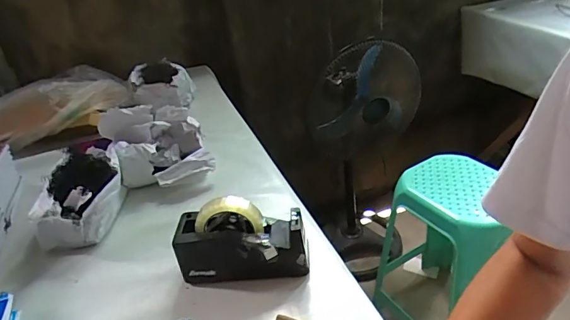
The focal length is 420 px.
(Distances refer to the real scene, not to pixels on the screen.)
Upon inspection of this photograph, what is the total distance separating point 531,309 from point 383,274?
1.29 metres

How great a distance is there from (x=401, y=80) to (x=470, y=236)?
62.4 centimetres

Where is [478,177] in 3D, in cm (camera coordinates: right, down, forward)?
(57.1, 5.3, 124.8)

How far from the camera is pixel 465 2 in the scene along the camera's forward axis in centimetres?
207.3

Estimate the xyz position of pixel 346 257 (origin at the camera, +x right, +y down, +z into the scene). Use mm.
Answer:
(268, 424, 1839)

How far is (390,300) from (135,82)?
1246 millimetres

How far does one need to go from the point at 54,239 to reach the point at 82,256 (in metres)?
0.06

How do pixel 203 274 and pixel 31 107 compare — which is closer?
pixel 203 274

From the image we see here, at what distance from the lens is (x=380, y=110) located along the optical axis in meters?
1.46

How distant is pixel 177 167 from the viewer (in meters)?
0.91

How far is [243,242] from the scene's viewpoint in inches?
25.46

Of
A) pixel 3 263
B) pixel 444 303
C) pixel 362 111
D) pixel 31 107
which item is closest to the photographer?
pixel 3 263

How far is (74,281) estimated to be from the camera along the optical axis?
28.36 inches

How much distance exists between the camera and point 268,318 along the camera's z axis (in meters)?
0.62

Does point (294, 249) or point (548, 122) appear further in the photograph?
point (294, 249)

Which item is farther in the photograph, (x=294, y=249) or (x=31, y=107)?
(x=31, y=107)

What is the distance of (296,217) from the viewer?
66.9cm

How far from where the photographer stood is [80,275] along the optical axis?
2.392 ft

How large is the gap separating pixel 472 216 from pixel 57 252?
0.97m

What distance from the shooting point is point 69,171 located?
804mm

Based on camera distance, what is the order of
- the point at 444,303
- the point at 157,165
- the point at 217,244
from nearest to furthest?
the point at 217,244, the point at 157,165, the point at 444,303

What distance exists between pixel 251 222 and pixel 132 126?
44.6 centimetres

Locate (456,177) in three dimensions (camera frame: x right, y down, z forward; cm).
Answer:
(50.8, 5.3, 125.4)
